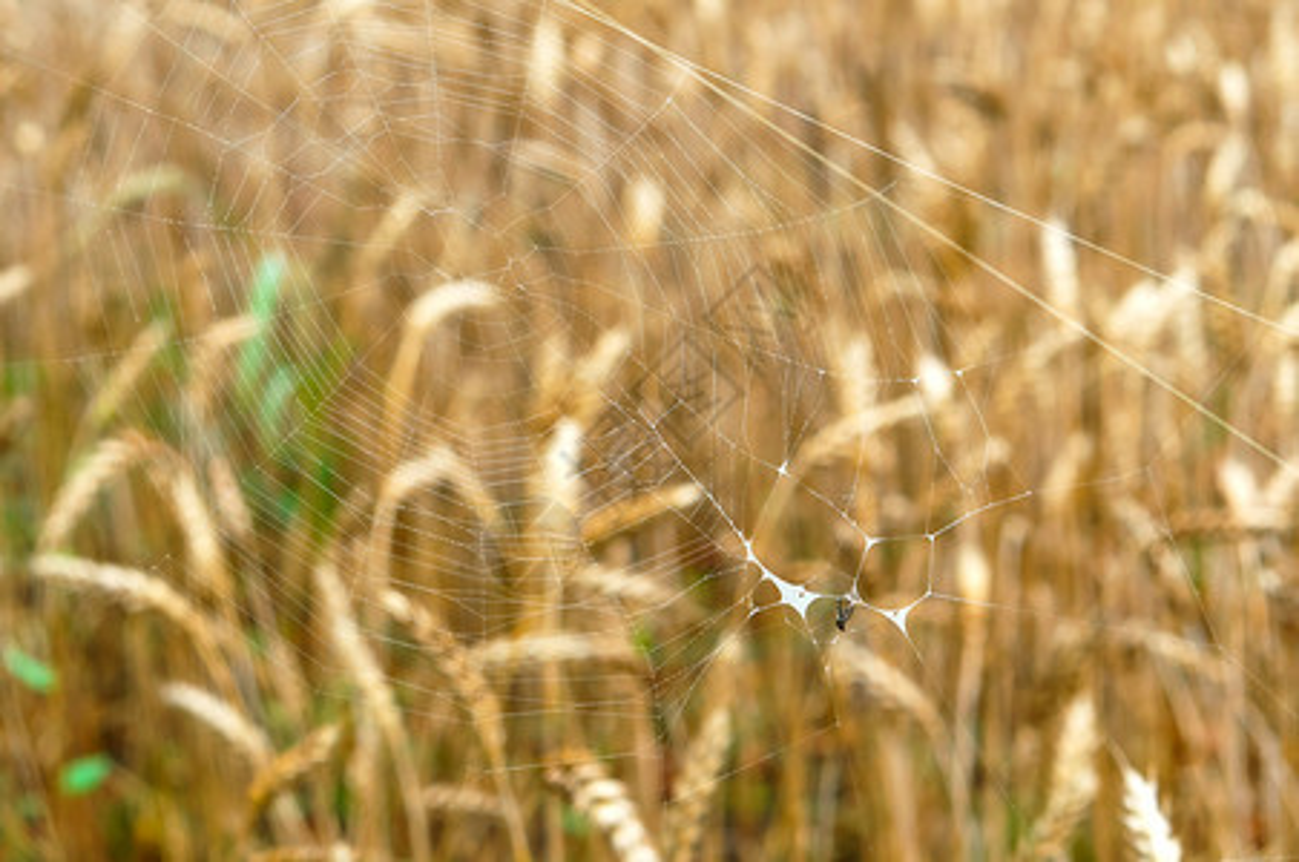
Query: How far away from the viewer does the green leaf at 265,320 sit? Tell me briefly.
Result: About 1100 mm.
